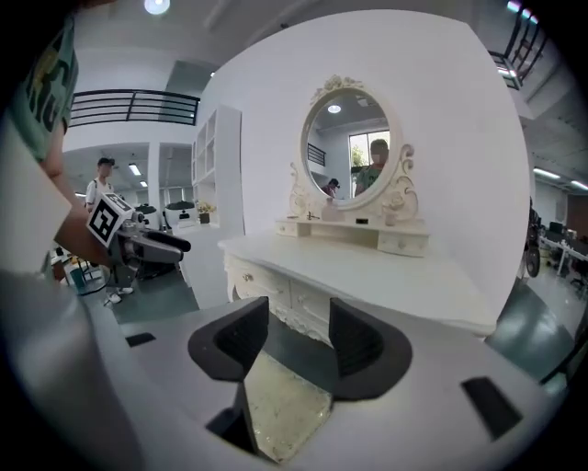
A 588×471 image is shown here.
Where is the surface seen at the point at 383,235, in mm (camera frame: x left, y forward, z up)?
(-311, 449, -9)

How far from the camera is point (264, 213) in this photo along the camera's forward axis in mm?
1057

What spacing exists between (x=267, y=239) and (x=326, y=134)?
631 millimetres

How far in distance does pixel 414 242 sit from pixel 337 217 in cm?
33.3

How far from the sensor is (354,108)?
50.3 centimetres

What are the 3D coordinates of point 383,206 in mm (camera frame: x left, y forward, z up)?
(-361, 516, 108)

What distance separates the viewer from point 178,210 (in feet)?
5.96

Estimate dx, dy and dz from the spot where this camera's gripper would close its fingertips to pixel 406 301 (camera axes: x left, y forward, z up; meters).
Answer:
(-0.217, 0.101, -0.079)

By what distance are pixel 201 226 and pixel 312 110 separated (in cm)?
135.2

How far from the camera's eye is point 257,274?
486mm

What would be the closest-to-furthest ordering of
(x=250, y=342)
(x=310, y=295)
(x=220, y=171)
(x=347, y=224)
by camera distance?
(x=250, y=342) < (x=310, y=295) < (x=347, y=224) < (x=220, y=171)

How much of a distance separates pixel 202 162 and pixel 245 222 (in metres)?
1.00

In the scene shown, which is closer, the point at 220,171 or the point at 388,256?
the point at 388,256

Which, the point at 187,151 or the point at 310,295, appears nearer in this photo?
the point at 310,295

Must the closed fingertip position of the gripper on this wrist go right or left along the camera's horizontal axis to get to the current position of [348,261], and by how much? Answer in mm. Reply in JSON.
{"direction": "right", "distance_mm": 168}

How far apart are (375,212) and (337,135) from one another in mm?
421

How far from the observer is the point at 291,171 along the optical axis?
0.79 meters

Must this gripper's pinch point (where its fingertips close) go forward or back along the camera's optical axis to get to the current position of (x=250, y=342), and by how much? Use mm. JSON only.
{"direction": "back", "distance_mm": 29}

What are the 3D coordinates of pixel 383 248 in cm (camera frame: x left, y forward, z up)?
(-31.4, 45.1, -5.9)

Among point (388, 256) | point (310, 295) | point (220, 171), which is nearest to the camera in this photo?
point (310, 295)

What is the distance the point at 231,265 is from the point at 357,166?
0.75m

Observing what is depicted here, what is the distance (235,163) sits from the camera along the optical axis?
3.766 ft

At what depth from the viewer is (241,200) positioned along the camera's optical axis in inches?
49.18

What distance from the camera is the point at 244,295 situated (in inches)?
22.65

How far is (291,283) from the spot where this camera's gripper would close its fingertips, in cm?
30.6

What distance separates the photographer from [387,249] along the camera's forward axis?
0.44 metres

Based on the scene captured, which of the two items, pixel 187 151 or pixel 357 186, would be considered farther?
pixel 187 151
